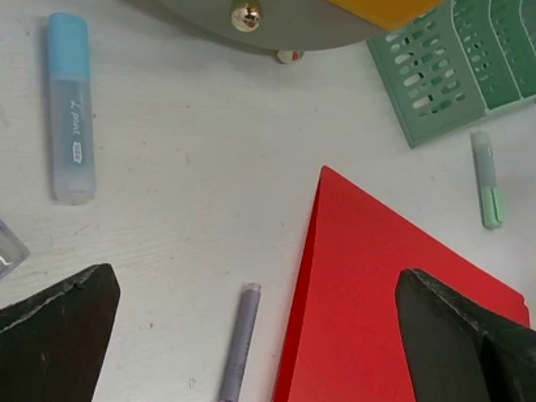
Measuring x from the photo's centre, increasing to the right, is the folder's horizontal error negative or positive?
A: positive
B: negative
A
For the folder to stay on its side of the gripper but get farther away, must it move left or right in the camera's view?
A: right
B: left
A
